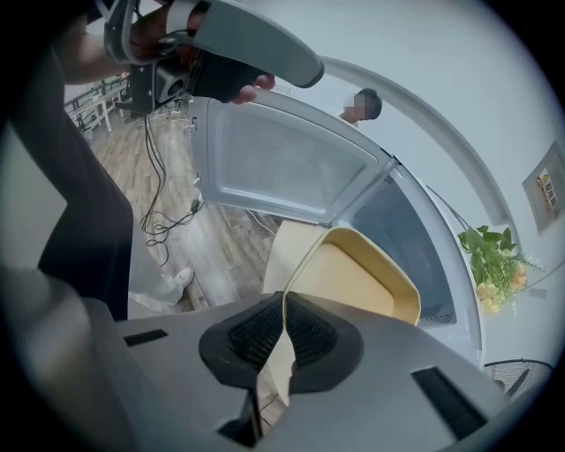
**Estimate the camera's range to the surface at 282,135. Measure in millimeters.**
185 mm.

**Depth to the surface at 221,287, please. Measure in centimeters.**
85.2 cm.

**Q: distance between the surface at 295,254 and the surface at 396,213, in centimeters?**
36.9 cm.

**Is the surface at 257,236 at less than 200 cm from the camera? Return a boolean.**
True

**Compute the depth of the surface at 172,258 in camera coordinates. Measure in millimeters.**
823 mm.

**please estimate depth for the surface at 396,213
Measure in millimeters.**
366 mm.

